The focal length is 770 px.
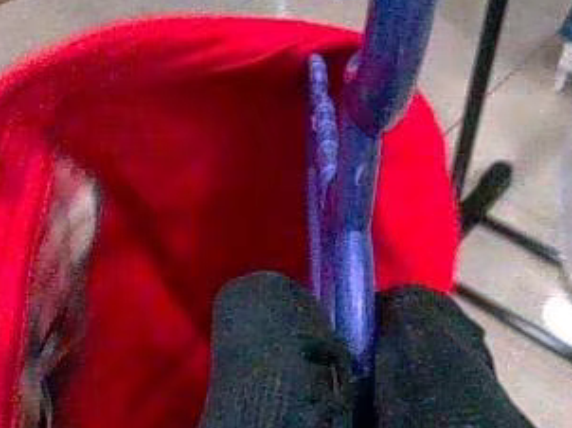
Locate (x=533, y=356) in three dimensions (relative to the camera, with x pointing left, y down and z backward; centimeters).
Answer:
(-31.3, 18.3, -96.4)

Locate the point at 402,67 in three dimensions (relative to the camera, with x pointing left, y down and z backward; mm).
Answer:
(-12, -14, -77)

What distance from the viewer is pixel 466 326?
0.276 feet

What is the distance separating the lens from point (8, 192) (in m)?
0.18

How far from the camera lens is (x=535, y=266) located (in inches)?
41.68

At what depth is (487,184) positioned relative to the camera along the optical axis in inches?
43.90

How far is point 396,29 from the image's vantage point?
0.07 meters

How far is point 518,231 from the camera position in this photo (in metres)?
1.09

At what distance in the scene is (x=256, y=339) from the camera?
75 millimetres

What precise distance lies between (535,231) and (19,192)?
39.34 inches

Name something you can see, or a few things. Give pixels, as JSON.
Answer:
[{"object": "purple hanger", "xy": [379, 76]}]

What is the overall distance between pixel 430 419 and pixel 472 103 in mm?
857

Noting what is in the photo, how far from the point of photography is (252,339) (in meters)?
0.07
